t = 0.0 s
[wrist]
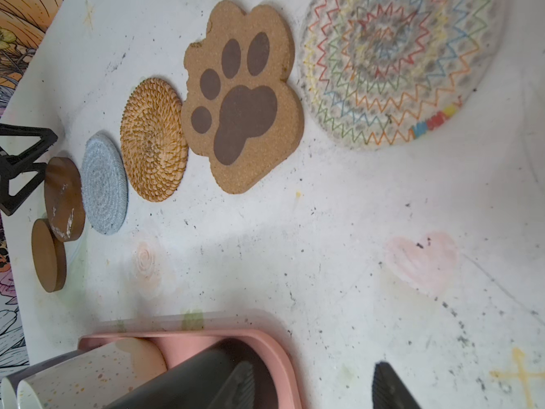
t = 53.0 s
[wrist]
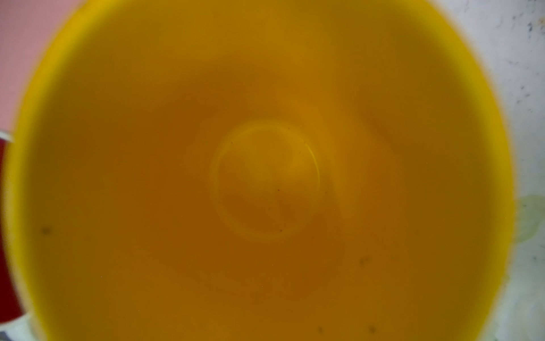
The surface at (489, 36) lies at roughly 0.146 m from the camera.
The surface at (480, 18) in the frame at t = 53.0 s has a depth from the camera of 0.146 m.
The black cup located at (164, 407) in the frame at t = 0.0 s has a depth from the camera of 0.166 m.
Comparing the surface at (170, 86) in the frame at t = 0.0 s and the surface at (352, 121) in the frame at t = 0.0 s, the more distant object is the surface at (170, 86) in the frame at t = 0.0 s.
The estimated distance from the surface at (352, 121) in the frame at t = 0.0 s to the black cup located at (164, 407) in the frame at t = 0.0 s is 0.189 m.
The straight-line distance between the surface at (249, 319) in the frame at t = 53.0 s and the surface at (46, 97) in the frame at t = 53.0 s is 0.073 m.
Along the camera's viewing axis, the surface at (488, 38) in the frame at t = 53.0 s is 0.146 m out.
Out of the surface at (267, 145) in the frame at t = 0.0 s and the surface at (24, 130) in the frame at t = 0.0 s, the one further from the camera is the surface at (24, 130) in the frame at t = 0.0 s.
